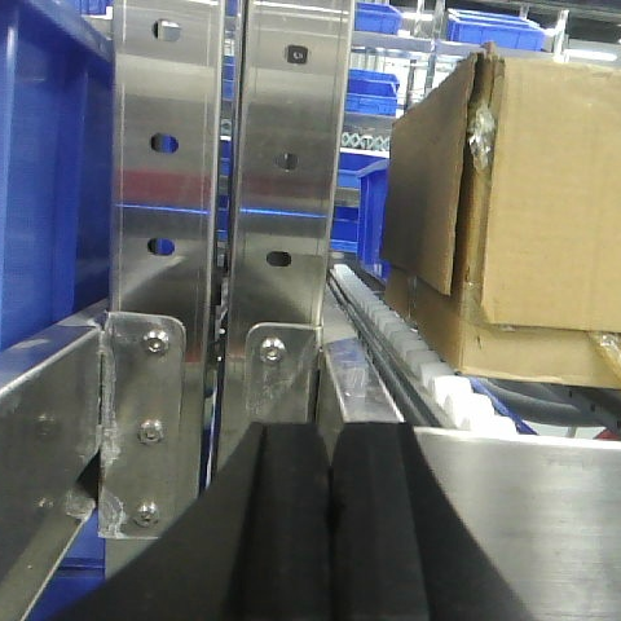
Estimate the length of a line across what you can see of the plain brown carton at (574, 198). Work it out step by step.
True size: about 19.0 cm
Endpoints: (560, 381), (585, 67)
Size in pixels = sqrt((585 - 560)^2 + (381 - 67)^2) = 315 px
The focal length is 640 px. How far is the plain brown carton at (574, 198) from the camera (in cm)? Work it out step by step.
Distance from the camera = focal length * true size / size in pixels = 640 * 19.0 / 315 = 38.6 cm
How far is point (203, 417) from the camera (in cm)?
33.8
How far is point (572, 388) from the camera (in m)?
0.495
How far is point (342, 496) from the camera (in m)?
0.089
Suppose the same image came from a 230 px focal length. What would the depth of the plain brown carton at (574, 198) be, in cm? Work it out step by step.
Distance from the camera = focal length * true size / size in pixels = 230 * 19.0 / 315 = 13.9 cm
